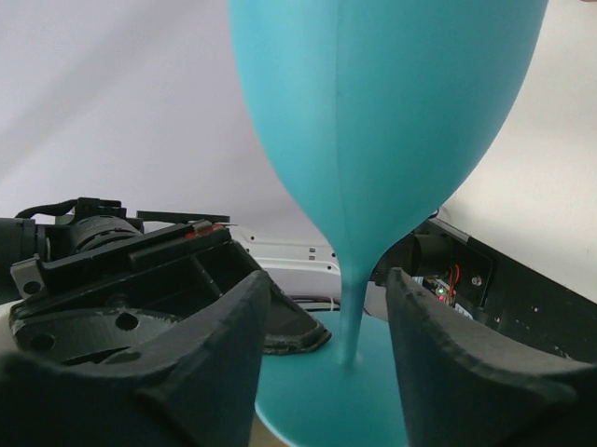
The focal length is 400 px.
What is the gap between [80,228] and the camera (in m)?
0.27

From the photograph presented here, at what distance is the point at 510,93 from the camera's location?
0.10 m

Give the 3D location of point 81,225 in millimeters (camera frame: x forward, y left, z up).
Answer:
(277, 142, -2)

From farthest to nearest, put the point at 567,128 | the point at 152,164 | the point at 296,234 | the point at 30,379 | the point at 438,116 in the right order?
the point at 296,234 > the point at 152,164 > the point at 567,128 > the point at 438,116 > the point at 30,379

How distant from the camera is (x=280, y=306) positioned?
0.606 ft

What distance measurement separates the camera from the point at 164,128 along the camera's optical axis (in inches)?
28.52

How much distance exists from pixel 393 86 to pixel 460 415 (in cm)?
6.9

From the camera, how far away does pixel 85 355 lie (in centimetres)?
17.9

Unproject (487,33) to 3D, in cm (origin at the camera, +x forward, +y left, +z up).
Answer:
(8.6, -4.2, 4.2)

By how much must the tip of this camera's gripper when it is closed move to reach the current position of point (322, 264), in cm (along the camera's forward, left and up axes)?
(41.2, -2.3, -3.7)

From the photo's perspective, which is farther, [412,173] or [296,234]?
[296,234]

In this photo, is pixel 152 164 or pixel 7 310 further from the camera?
pixel 152 164

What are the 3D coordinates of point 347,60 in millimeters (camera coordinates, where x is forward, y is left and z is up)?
(89, -11, 37)

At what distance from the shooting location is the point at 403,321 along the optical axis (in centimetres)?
10.0

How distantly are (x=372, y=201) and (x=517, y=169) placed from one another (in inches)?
17.26

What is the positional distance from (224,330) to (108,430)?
4.6 cm

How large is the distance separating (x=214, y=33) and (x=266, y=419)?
2.227 feet

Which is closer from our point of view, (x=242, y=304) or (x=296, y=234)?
(x=242, y=304)

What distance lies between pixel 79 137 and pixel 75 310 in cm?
61.6

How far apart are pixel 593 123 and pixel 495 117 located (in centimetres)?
37.4

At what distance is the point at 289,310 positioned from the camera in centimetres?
18.2

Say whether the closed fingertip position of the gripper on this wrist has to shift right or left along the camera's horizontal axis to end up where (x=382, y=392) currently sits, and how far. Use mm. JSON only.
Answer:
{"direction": "right", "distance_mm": 20}

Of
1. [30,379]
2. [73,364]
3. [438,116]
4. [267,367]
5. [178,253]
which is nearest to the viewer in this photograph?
[30,379]

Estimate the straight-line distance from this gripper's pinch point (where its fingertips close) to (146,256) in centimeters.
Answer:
10.2

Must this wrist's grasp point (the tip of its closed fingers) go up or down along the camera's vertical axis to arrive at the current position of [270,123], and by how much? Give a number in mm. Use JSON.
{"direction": "up", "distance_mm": 46}

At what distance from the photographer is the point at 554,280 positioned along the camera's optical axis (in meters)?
0.41

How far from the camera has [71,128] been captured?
69.5cm
